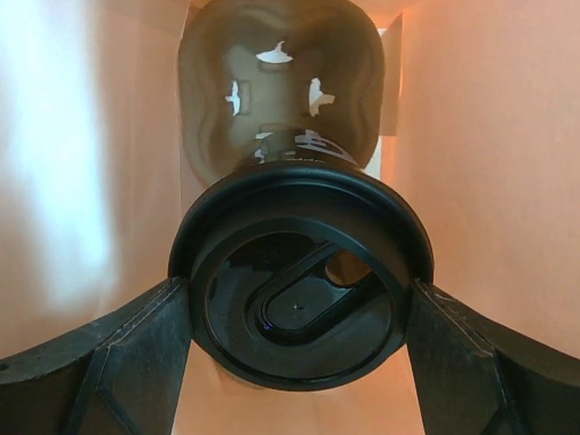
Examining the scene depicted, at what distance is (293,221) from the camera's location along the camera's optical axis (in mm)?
123

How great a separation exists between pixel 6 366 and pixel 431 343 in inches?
3.76

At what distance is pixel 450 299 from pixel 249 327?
0.060m

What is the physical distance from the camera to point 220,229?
0.430ft

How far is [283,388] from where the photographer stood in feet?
0.485

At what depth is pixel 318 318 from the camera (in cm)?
14.0

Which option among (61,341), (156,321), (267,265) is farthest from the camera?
(267,265)

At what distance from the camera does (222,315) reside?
0.139m

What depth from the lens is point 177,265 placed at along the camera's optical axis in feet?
0.465

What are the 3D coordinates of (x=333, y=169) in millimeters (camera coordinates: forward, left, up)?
(132, -13, 14)

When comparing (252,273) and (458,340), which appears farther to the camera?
(252,273)

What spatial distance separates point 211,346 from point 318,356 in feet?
0.112

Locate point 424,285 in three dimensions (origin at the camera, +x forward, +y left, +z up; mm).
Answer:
(136, -41, -21)

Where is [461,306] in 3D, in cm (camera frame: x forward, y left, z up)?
(11.5, -4.4, -2.3)

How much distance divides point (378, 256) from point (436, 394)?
0.125 ft

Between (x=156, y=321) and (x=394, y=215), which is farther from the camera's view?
(x=394, y=215)

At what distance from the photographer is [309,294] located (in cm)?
13.7

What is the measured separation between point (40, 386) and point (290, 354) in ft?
0.288

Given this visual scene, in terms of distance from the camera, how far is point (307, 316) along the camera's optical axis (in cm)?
14.0

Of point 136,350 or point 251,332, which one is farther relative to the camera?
point 251,332

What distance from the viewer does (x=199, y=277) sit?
0.132m

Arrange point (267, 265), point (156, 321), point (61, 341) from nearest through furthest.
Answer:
point (61, 341)
point (156, 321)
point (267, 265)
